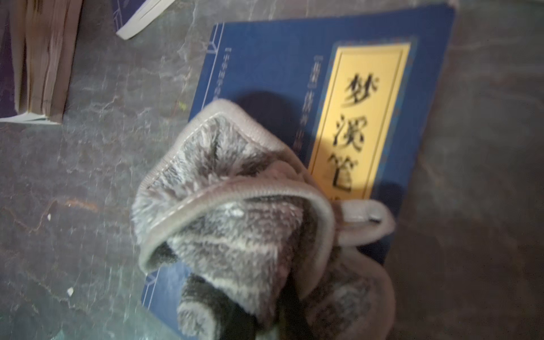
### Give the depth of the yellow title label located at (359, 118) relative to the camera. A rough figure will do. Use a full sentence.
In camera coordinates, the yellow title label located at (359, 118) has a depth of 89 mm.

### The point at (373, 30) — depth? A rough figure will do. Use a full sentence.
Judging by eye, the point at (373, 30) is 90 mm from the camera.

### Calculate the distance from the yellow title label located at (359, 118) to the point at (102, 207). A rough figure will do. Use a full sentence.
The yellow title label located at (359, 118) and the point at (102, 207) sit about 216 mm from each other.

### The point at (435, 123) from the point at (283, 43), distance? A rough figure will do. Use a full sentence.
The point at (435, 123) and the point at (283, 43) sit about 88 mm from each other.

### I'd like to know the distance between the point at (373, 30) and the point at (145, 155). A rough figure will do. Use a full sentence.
Going straight from the point at (373, 30) to the point at (145, 155) covers 174 mm.

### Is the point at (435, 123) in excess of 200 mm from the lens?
no

